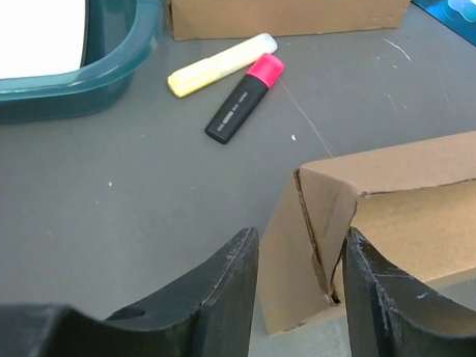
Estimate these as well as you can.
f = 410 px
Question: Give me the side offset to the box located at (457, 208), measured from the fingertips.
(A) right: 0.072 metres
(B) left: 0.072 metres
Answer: (A) right: 0.072 metres

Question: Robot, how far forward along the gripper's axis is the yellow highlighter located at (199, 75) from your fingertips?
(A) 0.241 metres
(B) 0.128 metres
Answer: (A) 0.241 metres

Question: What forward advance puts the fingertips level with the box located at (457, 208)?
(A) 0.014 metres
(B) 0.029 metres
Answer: (B) 0.029 metres

